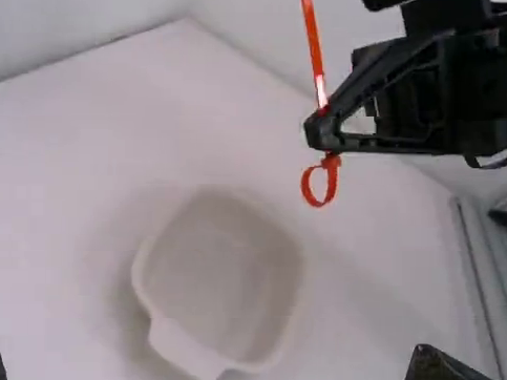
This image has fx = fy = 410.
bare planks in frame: no
